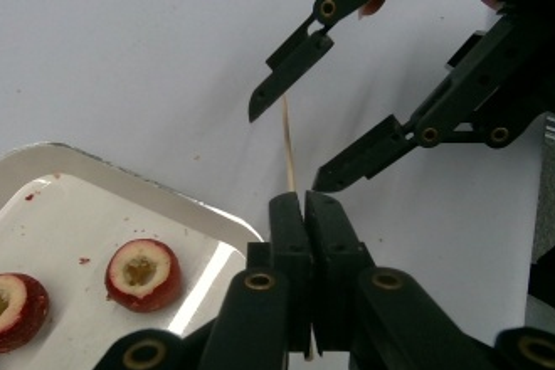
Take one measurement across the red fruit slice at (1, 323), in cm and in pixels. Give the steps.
True size ≈ 3.0 cm
Opposite edges: (1, 274), (1, 352)
Size in the image = 352 − 274 = 78 px
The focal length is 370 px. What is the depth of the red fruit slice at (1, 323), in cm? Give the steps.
Distance from the camera = focal length × true size / size in the image = 370 × 3.0 / 78 = 14.2 cm
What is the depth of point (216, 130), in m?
0.22
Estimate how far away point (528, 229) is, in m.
0.19
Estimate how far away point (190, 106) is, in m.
0.22
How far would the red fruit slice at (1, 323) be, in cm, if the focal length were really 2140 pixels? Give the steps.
Distance from the camera = focal length × true size / size in the image = 2140 × 3.0 / 78 = 82.3 cm
